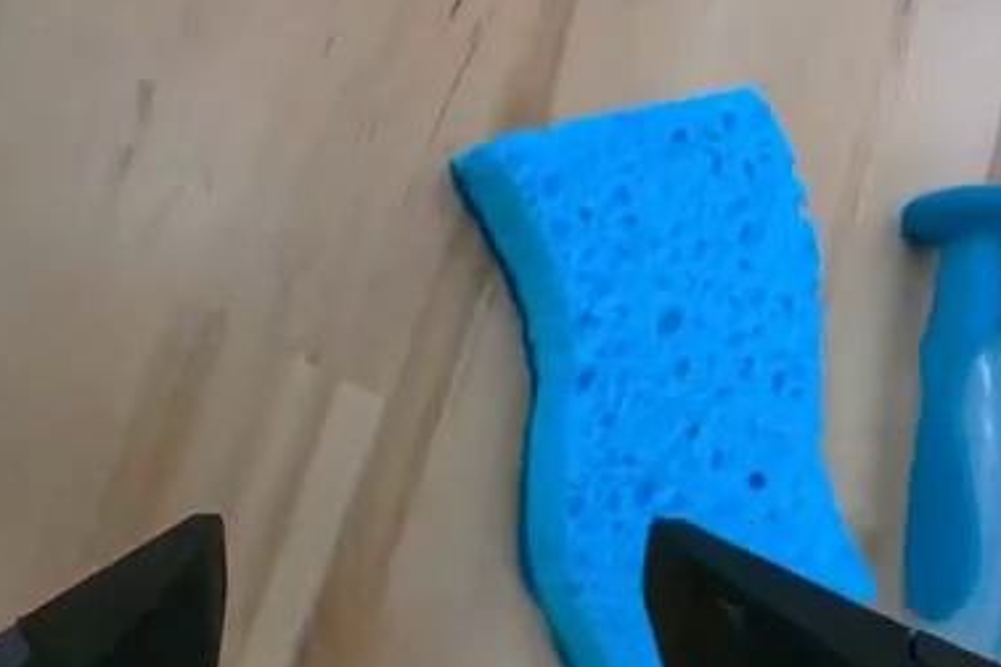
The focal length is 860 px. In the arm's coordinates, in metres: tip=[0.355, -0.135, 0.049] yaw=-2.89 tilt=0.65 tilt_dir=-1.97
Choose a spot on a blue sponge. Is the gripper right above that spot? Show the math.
Blue sponge: at (673, 369)
Going straight down, the gripper lands at: (340, 561)
Offset right in the picture: about 0.056 m
Offset up in the picture: about 0.033 m
Picture right, in the arm's axes = (cos(yaw), sin(yaw)) = (cos(-2.89), sin(-2.89)) = (-0.969, -0.249)
Picture up, in the arm's axes = (-sin(yaw), cos(yaw)) = (0.249, -0.969)
Move = offset right * picture right + offset up * picture up = 0.056 * (-0.969, -0.249) + 0.033 * (0.249, -0.969) = (-0.046, -0.046) m
Target = tip + move = (0.355, -0.135) + (-0.046, -0.046) = (0.309, -0.181) m
Length of the move = sqrt((-0.046)^2 + (-0.046)^2) = 0.065 m
Lined up (within 0.02 m)? 0.065 >= 0.02, so no
